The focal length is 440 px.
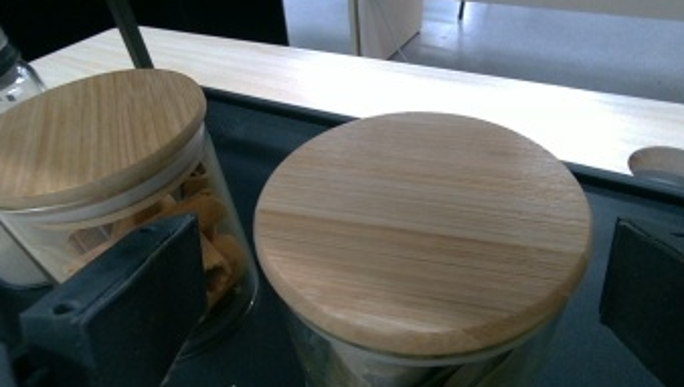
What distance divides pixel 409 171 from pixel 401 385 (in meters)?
0.043

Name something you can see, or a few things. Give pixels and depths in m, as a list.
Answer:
- wooden lid (423,229): 0.080 m
- cinnamon jar (102,191): 0.101 m
- leaf jar (423,292): 0.070 m

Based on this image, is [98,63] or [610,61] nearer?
[98,63]

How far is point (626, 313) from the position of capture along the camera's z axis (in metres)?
0.082

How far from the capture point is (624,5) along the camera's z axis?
1334 millimetres

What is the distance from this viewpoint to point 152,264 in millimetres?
75

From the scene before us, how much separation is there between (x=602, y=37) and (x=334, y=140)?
234.1 centimetres

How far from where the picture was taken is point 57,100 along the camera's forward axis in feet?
0.442

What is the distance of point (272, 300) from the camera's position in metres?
0.181

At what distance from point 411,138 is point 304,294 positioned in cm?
4.9

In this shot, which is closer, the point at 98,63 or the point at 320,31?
the point at 98,63

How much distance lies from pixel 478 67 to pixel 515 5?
1.216ft

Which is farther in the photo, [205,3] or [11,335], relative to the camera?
[205,3]

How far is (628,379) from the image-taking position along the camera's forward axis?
0.476 feet

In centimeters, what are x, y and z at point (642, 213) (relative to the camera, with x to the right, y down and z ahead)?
(13.6, 0.9, 19.2)

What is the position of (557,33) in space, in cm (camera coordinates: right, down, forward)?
(102.7, -76.1, 206.0)

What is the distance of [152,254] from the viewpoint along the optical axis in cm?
7.5

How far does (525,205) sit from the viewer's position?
83 millimetres
